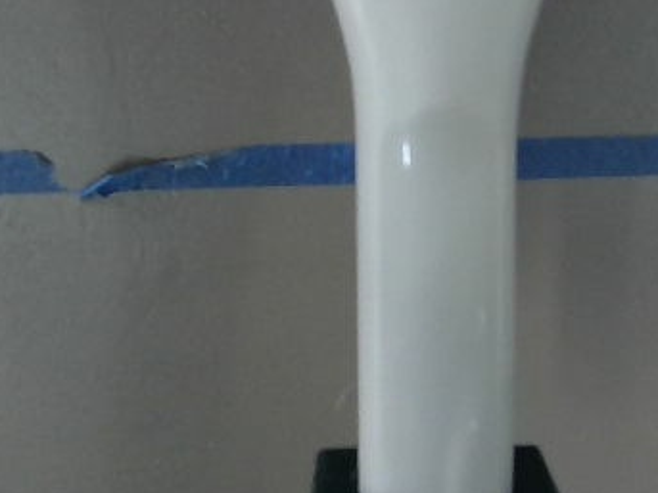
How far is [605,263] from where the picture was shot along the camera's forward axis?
206mm

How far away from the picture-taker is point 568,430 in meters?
0.23

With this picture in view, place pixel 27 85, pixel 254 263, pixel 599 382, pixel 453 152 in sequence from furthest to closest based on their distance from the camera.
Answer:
pixel 599 382 > pixel 254 263 > pixel 27 85 > pixel 453 152

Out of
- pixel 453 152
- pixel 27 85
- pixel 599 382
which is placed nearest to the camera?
pixel 453 152

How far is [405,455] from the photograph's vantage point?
132mm

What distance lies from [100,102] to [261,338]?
0.220 ft

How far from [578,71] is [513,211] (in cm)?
6.5

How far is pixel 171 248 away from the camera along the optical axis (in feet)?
0.66

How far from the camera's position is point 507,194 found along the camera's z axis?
5.06 inches

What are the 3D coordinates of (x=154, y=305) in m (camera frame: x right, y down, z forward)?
(-0.040, 0.013, 0.207)

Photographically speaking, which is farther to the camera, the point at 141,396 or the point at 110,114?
the point at 141,396

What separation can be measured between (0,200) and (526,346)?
12.5 cm

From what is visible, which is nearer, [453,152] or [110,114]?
[453,152]

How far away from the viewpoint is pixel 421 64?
0.12 m

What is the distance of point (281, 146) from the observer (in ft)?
0.62

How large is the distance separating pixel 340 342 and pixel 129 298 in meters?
0.05

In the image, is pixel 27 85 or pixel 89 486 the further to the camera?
pixel 89 486

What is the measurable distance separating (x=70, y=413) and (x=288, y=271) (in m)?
0.07

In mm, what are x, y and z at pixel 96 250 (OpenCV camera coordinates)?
(-51, 1, 200)

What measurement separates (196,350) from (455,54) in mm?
116

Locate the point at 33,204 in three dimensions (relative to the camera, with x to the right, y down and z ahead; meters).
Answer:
(-0.063, -0.009, 0.194)

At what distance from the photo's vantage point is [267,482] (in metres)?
0.23

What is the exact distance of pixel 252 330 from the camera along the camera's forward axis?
21.2cm
